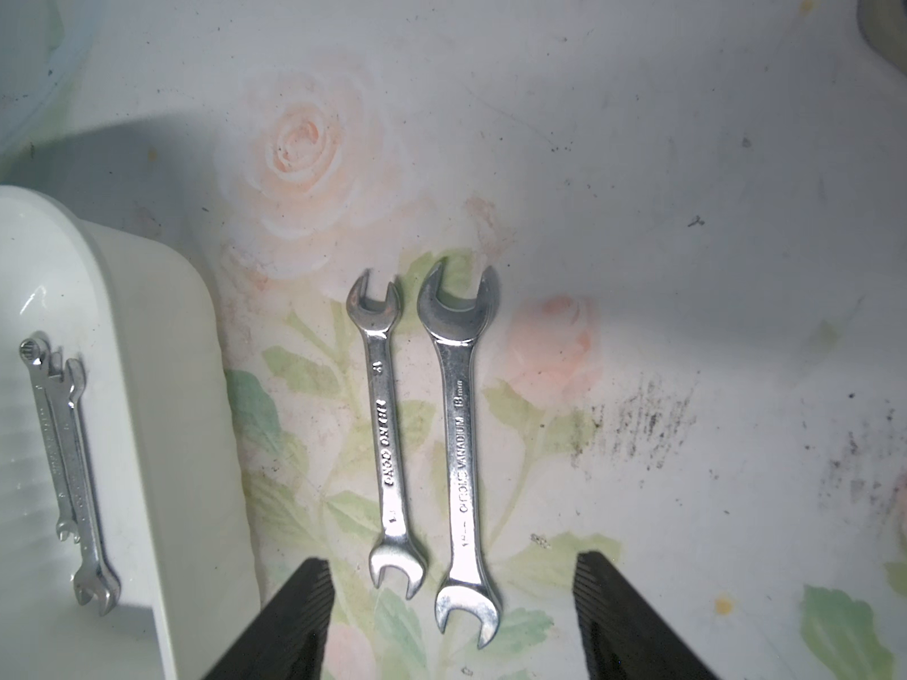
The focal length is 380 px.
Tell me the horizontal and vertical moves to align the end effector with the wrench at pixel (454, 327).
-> 0.5 cm to the right, 1.6 cm up
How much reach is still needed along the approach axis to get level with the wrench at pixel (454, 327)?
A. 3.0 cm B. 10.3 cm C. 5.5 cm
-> B
